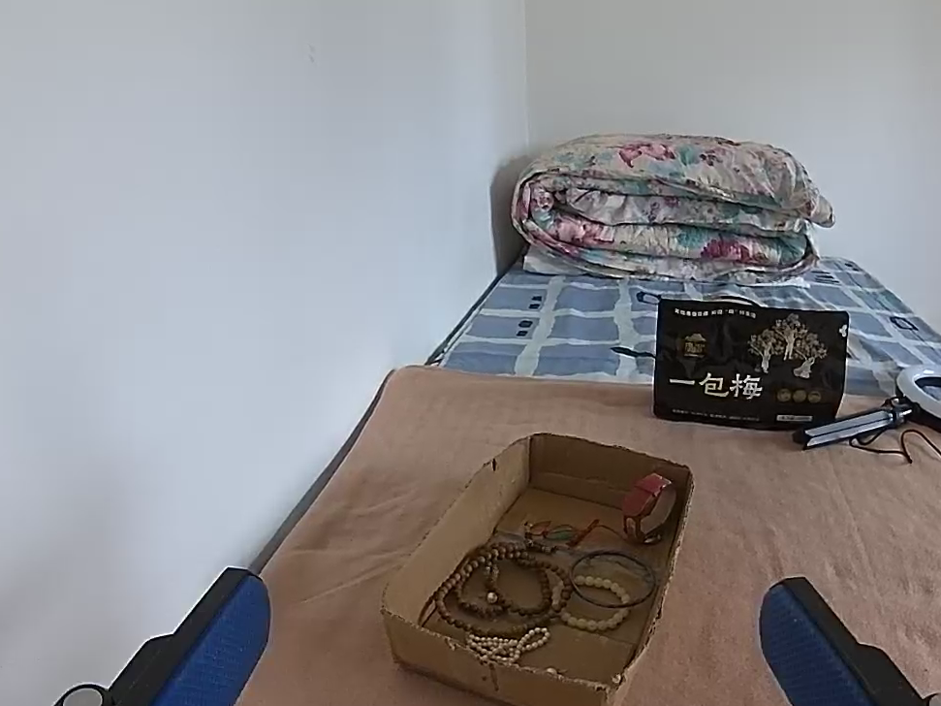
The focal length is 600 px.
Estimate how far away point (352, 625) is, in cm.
43.8
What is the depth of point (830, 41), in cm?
136.1
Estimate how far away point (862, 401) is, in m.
0.75
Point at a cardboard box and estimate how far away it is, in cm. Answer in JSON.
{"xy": [574, 683], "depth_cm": 31.9}
